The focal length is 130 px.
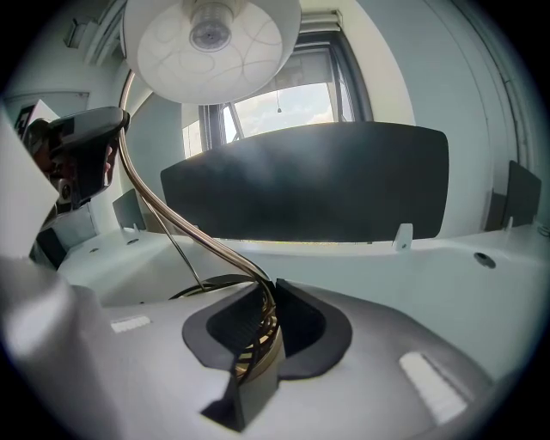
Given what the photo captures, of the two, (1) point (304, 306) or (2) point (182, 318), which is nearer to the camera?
(2) point (182, 318)

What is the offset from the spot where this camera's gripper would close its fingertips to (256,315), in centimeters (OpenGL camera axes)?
(-0.8, -2.3, 1.9)

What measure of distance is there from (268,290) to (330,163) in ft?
0.726

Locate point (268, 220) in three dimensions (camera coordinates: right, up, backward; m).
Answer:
(-0.015, -0.004, -0.290)

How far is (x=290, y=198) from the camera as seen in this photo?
25.8 centimetres

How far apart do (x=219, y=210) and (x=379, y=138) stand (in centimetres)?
38.0

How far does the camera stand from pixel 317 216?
0.834ft

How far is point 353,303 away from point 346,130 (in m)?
0.251

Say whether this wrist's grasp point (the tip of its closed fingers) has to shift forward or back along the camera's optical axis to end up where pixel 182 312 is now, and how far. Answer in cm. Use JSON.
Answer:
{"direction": "back", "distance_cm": 5.6}

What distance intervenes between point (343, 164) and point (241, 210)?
235 mm

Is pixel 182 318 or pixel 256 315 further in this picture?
pixel 256 315

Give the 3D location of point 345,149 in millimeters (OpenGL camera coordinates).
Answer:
(125, 123, -196)

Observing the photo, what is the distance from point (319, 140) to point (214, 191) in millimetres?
261

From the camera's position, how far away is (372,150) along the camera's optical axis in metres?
0.182

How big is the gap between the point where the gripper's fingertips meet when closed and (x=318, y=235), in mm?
190

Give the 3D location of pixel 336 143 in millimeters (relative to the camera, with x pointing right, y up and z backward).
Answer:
(108, 133, -197)

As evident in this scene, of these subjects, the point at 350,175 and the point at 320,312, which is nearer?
the point at 320,312

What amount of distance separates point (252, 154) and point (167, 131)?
0.687 meters

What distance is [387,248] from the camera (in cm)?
23.0

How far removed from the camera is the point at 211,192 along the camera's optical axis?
30.9cm

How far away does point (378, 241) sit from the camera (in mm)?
234

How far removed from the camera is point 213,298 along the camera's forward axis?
2.73 inches

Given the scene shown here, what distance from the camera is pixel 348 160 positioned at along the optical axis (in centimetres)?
20.2

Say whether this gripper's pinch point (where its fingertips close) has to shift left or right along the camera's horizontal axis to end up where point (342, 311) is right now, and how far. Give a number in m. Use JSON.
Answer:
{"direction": "right", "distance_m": 0.042}

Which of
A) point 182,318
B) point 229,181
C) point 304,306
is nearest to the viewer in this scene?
point 182,318

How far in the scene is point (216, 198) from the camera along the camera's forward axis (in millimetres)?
311

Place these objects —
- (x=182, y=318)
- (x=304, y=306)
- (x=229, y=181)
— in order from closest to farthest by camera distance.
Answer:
(x=182, y=318) < (x=304, y=306) < (x=229, y=181)
